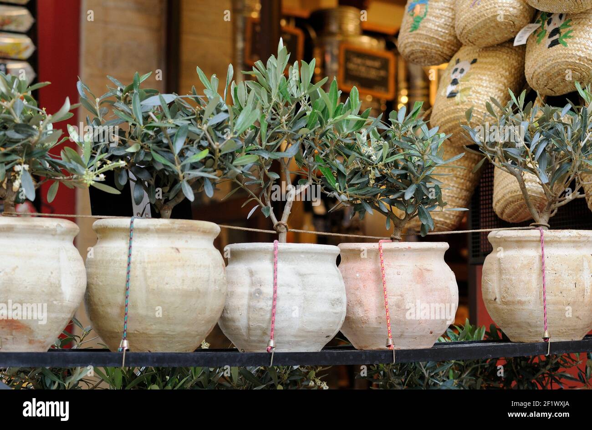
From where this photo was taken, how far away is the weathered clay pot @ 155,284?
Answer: Estimated at 133 cm.
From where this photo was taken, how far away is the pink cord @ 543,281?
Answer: Estimated at 159 cm.
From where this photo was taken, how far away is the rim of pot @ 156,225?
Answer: Estimated at 134 cm.
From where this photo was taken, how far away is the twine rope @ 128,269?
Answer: Estimated at 133 cm.
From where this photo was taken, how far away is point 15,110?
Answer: Estimated at 130 cm.
